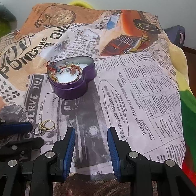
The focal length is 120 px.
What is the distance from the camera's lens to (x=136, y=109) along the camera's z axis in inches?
7.62

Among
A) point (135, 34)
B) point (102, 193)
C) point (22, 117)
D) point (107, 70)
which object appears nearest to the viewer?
point (102, 193)

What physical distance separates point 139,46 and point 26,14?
1616 mm

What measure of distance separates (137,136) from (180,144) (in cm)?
6.9

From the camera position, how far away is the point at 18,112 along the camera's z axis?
18.1 centimetres

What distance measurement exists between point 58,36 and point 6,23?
159.6 cm

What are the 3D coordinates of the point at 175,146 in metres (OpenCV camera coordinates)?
(0.109, 0.067, 0.141)

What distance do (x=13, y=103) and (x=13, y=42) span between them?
0.52 meters

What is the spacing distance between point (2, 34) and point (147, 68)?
71.00 inches

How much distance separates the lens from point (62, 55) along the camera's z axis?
311 mm

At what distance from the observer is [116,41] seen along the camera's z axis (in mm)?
332

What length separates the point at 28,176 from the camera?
5.9cm

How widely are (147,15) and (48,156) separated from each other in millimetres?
778

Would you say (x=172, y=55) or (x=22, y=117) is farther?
(x=172, y=55)

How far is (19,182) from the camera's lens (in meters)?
0.05

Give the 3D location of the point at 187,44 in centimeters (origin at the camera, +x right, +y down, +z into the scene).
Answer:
(125.9, -74.9, 128.9)

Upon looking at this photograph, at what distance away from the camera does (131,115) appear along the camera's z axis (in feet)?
0.61

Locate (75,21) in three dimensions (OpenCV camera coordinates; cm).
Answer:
(-10.0, -37.0, 51.2)

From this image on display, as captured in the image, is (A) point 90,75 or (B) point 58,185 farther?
(A) point 90,75

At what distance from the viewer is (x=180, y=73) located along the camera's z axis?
28.3 cm

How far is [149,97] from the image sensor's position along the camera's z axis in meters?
0.21

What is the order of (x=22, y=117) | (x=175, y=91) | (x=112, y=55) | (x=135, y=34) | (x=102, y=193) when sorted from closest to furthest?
(x=102, y=193), (x=22, y=117), (x=175, y=91), (x=112, y=55), (x=135, y=34)

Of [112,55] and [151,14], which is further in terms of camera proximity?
[151,14]
